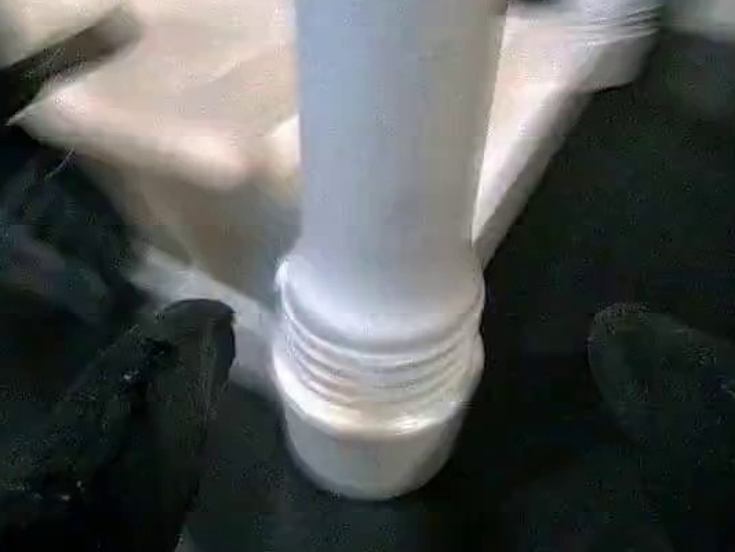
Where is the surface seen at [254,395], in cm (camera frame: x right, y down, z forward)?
(-3.8, 4.0, 18.1)

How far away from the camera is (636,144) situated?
319 mm

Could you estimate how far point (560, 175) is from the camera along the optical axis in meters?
0.289

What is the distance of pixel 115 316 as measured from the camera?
206mm

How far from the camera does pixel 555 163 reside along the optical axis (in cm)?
29.8

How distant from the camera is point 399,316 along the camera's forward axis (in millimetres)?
114

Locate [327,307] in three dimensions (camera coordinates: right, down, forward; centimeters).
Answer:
(-0.8, 0.6, 11.4)

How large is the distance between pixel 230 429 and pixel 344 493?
1.68 inches

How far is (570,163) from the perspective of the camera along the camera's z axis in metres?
0.298

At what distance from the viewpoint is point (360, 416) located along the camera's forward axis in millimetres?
129

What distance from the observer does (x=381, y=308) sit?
0.113 m

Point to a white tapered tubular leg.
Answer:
(395,145)
